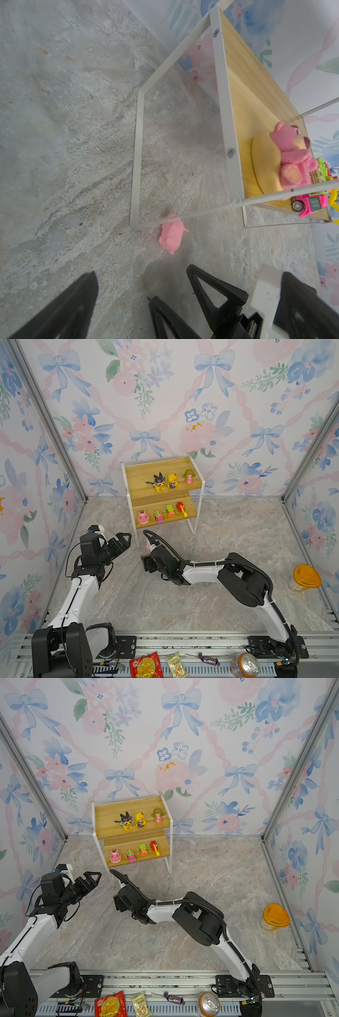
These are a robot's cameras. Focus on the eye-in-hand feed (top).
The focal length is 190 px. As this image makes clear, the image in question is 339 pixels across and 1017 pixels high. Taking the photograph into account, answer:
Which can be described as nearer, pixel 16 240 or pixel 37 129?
pixel 16 240

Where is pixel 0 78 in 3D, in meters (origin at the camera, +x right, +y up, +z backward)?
(-0.166, 0.084, -0.207)

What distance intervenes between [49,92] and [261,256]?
490mm

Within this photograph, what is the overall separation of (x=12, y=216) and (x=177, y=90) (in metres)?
0.33

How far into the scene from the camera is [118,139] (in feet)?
0.89

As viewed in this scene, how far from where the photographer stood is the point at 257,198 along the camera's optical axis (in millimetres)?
121

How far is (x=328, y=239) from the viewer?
2.377ft

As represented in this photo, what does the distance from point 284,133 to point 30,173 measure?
0.24 meters

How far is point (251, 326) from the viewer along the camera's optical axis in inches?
7.42

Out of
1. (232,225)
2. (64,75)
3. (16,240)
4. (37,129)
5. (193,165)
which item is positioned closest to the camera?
(16,240)

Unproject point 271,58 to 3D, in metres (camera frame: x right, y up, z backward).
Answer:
(0.228, 0.230, -0.405)

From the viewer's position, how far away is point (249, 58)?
0.755 feet

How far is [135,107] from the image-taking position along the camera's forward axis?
30.7 centimetres

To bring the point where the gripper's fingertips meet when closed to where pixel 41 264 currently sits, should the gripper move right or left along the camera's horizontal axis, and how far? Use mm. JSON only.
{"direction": "left", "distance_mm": 124}

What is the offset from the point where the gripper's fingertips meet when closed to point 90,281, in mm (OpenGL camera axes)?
(-45, 4, 1)

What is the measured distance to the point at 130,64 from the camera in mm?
328

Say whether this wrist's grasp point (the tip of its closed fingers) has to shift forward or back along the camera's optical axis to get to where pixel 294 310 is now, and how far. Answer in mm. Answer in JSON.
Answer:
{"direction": "back", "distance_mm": 18}

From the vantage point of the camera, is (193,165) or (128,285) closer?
(128,285)

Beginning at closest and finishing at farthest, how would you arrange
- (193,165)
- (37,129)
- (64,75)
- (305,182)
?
(305,182) → (37,129) → (64,75) → (193,165)

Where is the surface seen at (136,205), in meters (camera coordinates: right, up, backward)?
(-0.042, -0.045, -0.258)

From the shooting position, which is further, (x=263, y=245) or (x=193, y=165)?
(x=263, y=245)

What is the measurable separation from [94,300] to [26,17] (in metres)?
0.30

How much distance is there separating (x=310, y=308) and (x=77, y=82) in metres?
0.30

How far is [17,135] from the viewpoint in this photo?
0.20 m

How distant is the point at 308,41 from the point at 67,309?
1.722 ft

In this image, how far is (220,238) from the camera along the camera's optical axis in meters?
0.35

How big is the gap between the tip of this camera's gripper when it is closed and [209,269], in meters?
0.25
